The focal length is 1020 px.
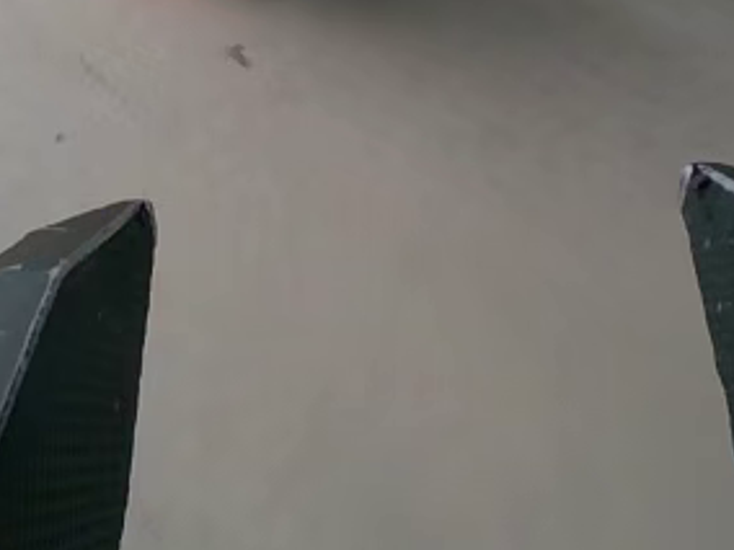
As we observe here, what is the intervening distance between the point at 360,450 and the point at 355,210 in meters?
0.060

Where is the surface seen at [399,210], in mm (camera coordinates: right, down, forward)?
(7, -15, 232)

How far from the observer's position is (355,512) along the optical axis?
0.608 feet

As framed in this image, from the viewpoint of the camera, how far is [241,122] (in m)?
0.241

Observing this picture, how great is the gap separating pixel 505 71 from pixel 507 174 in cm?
3.8

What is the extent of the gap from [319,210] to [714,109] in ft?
0.383

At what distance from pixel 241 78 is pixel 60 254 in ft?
0.578

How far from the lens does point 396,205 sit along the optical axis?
0.232m

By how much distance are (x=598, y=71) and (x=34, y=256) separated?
21.9cm

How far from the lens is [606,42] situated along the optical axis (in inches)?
11.12

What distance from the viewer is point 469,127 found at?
25.2 centimetres

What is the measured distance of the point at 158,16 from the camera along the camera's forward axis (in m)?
0.260

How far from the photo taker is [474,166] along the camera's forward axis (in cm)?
24.4

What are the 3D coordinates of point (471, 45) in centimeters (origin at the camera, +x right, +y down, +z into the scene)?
(2.8, -6.2, 27.2)

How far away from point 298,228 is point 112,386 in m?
0.139

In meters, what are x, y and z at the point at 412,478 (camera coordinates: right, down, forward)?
(0.008, 0.037, 0.191)

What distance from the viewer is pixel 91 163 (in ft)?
0.742

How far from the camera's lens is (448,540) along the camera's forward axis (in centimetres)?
18.5
